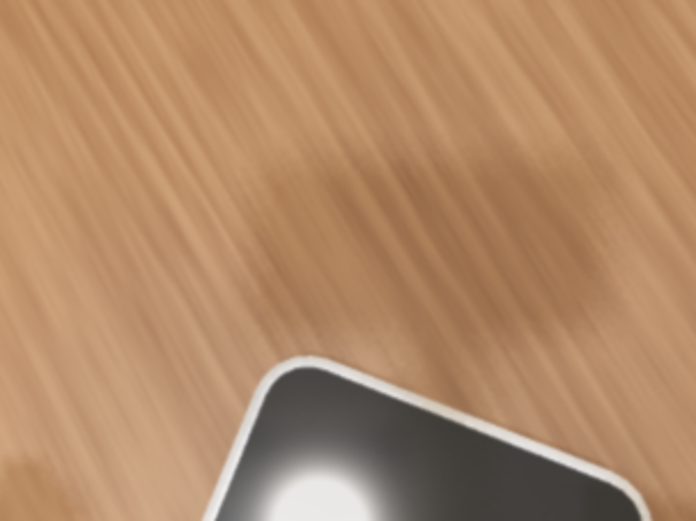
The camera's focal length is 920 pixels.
depth of the spot at [504, 166]: 19 centimetres
distance from camera to the spot at [561, 3]: 20 centimetres
measured depth of the spot at [203, 200]: 19 centimetres
depth to the spot at [253, 274]: 18 centimetres
straight-line distance the spot at [203, 200] to the spot at [504, 166]: 6 centimetres
